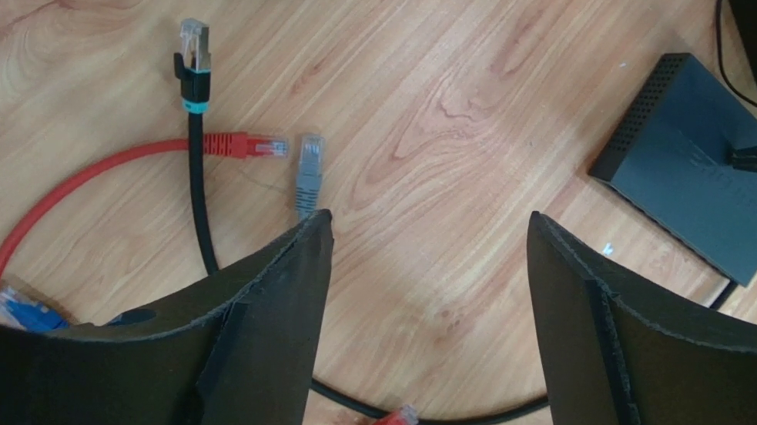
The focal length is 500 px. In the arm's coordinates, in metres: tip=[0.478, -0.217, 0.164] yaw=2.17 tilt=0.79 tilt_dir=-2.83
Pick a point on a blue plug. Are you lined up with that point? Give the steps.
Blue plug: at (18, 309)
Spot straight below the gripper: (359, 164)
Error right in the image ≈ -0.167 m
Error up in the image ≈ -0.065 m
Image right, in the arm's axes = (cos(yaw), sin(yaw)) = (cos(2.17), sin(2.17)) = (-0.564, 0.826)
Image up, in the arm's axes = (-sin(yaw), cos(yaw)) = (-0.826, -0.564)
Move = error right × image right + error up × image up = -0.167 × (-0.564, 0.826) + (-0.065) × (-0.826, -0.564) = (0.148, -0.101) m
Target = tip + move = (0.478, -0.217) + (0.148, -0.101) = (0.626, -0.318) m
Length of the move = √(0.148² + (-0.101)²) = 0.179 m
Lined up (within 0.02 m)? 0.179 ≥ 0.02, so no
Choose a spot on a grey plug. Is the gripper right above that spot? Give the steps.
Grey plug: at (310, 165)
Spot straight below the gripper: (359, 164)
Error right in the image ≈ -0.028 m
Error up in the image ≈ 0.000 m
Image right, in the arm's axes = (cos(yaw), sin(yaw)) = (cos(2.17), sin(2.17)) = (-0.564, 0.826)
Image up, in the arm's axes = (-sin(yaw), cos(yaw)) = (-0.826, -0.564)
Move = error right × image right + error up × image up = -0.028 × (-0.564, 0.826) + 0.000 × (-0.826, -0.564) = (0.016, -0.023) m
Target = tip + move = (0.478, -0.217) + (0.016, -0.023) = (0.494, -0.240) m
Length of the move = √(0.016² + (-0.023)²) = 0.028 m
Lined up (within 0.02 m)? 0.028 ≥ 0.02, so no
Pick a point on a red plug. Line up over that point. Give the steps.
Red plug: at (251, 146)
Spot straight below the gripper: (359, 164)
Error right in the image ≈ -0.059 m
Error up in the image ≈ 0.011 m
Image right, in the arm's axes = (cos(yaw), sin(yaw)) = (cos(2.17), sin(2.17)) = (-0.564, 0.826)
Image up, in the arm's axes = (-sin(yaw), cos(yaw)) = (-0.826, -0.564)
Move = error right × image right + error up × image up = -0.059 × (-0.564, 0.826) + 0.011 × (-0.826, -0.564) = (0.024, -0.055) m
Target = tip + move = (0.478, -0.217) + (0.024, -0.055) = (0.502, -0.272) m
Length of the move = √(0.024² + (-0.055)²) = 0.060 m
Already lined up (within 0.02 m)? 0.060 ≥ 0.02, so no
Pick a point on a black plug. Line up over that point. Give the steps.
Black plug: at (194, 43)
Spot straight below the gripper: (359, 164)
Error right in the image ≈ -0.079 m
Error up in the image ≈ 0.061 m
Image right, in the arm's axes = (cos(yaw), sin(yaw)) = (cos(2.17), sin(2.17)) = (-0.564, 0.826)
Image up, in the arm's axes = (-sin(yaw), cos(yaw)) = (-0.826, -0.564)
Move = error right × image right + error up × image up = -0.079 × (-0.564, 0.826) + 0.061 × (-0.826, -0.564) = (-0.006, -0.100) m
Target = tip + move = (0.478, -0.217) + (-0.006, -0.100) = (0.472, -0.317) m
Length of the move = √((-0.006)² + (-0.100)²) = 0.100 m
Already lined up (within 0.02 m)? 0.100 ≥ 0.02, so no
